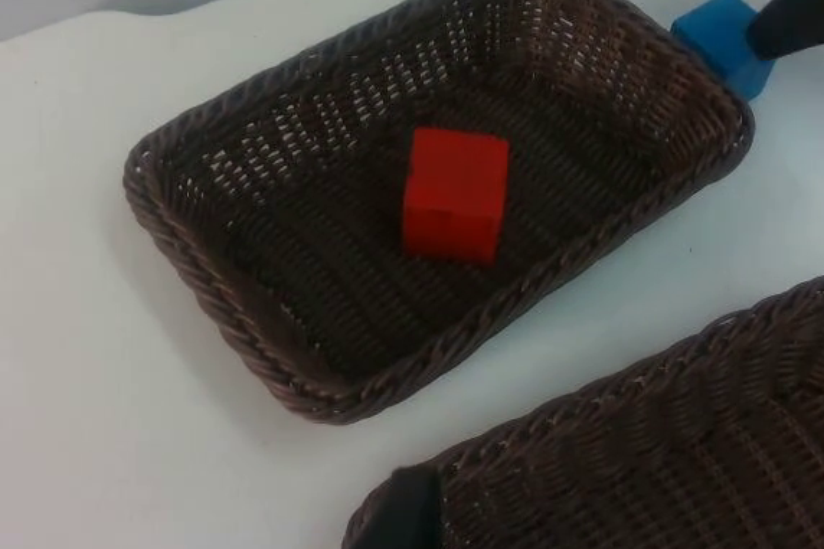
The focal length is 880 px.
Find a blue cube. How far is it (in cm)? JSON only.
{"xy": [712, 29], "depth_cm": 53.1}
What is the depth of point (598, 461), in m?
0.408
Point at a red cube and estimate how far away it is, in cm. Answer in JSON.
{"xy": [458, 170], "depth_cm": 44.2}
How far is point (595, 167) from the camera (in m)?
0.518
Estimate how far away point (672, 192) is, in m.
0.444
